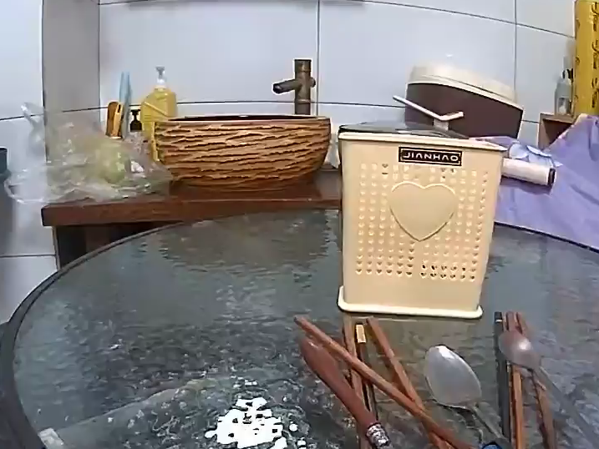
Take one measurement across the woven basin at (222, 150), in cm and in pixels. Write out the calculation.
Physical span ≈ 13.7 cm
Edges: (241, 116), (243, 186)
Span in pixels = √((243 - 241)² + (186 - 116)²) = 70 px
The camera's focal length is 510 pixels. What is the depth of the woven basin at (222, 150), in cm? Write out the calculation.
Distance from the camera = focal length × physical span / span in pixels = 510 × 13.7 / 70 = 99.8 cm
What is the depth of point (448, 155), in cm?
39.1
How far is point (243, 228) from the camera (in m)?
0.750
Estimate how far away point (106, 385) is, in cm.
34.4
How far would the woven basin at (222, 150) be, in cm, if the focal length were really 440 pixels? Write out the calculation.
Distance from the camera = focal length × physical span / span in pixels = 440 × 13.7 / 70 = 86.1 cm
